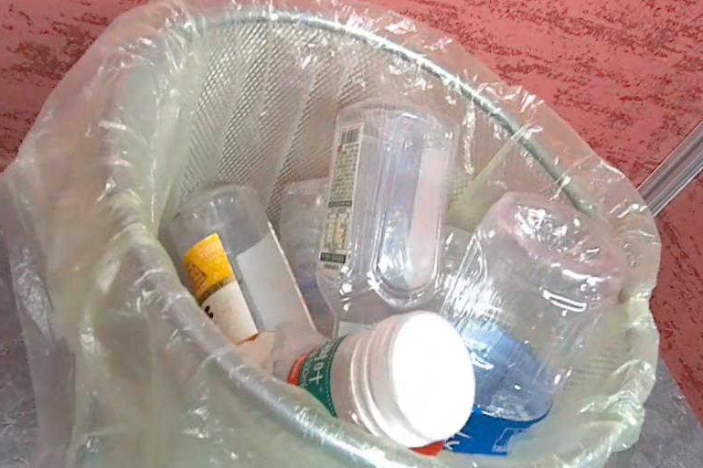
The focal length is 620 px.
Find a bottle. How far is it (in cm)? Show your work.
Pixel: (223, 244)
Edges: (201, 194), (261, 330)
Apparent size = √((261 − 201)² + (330 − 194)²) = 149 px
True size ≈ 8.3 cm
Distance from the camera = focal length × true size / apparent size = 620 × 8.3 / 149 = 34.5 cm
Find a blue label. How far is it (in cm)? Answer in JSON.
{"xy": [485, 434], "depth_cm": 27.5}
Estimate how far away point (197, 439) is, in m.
0.199
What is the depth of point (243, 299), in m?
0.349
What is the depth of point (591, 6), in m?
0.605
